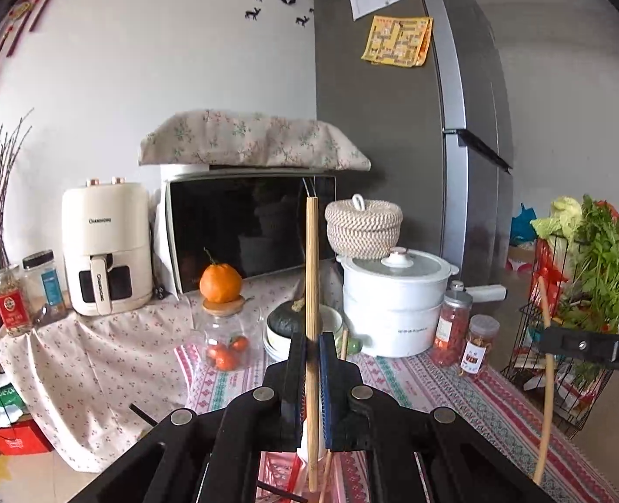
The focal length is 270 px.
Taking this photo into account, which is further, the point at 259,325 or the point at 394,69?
the point at 394,69

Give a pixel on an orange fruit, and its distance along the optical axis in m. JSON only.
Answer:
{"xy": [220, 284], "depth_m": 0.467}

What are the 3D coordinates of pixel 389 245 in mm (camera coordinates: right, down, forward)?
(170, -14, 553)

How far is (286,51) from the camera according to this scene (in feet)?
3.009

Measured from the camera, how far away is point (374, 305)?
0.484m

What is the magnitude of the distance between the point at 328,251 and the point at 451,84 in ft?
2.085

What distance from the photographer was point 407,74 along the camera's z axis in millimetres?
674

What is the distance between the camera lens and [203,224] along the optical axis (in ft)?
1.795

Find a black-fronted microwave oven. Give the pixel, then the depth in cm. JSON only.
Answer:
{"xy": [243, 227], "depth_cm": 61.6}

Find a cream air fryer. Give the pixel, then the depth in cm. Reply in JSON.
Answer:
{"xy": [104, 249], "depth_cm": 45.5}

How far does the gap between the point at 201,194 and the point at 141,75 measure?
23.36 inches

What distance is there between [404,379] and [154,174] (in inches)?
35.58

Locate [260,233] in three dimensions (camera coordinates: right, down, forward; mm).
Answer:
(-121, -46, 649)

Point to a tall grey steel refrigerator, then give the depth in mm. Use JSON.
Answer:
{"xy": [391, 123], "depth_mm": 772}

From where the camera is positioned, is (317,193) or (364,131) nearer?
(317,193)

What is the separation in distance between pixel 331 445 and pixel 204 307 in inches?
18.04

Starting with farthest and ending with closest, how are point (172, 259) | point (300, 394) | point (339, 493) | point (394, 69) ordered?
point (394, 69) → point (172, 259) → point (339, 493) → point (300, 394)

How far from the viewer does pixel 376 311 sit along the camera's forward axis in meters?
0.485

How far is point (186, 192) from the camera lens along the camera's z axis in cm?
50.9

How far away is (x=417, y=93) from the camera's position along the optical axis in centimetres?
66.8

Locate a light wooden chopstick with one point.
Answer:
(311, 275)

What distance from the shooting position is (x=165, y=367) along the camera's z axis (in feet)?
1.853
